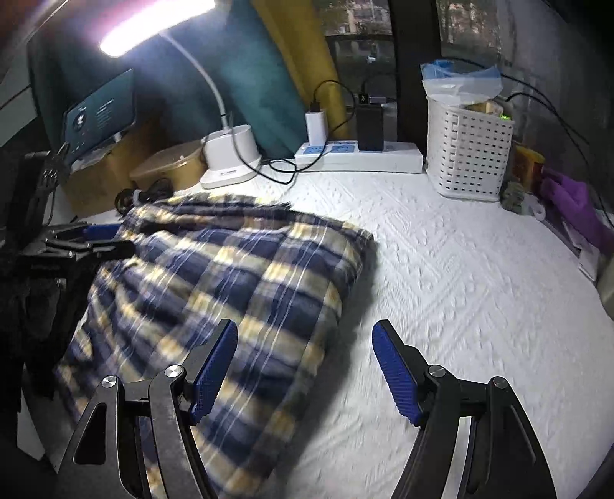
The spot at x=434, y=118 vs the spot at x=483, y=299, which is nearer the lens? the spot at x=483, y=299
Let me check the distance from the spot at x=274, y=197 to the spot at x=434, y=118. around 23.1 cm
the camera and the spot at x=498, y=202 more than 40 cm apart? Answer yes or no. no
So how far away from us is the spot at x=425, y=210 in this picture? around 23.3 cm
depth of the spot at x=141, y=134 around 35.2 cm
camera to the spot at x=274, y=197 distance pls around 29.3 cm
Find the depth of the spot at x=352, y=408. around 11.7 cm
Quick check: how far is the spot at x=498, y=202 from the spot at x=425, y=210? around 11.9 cm
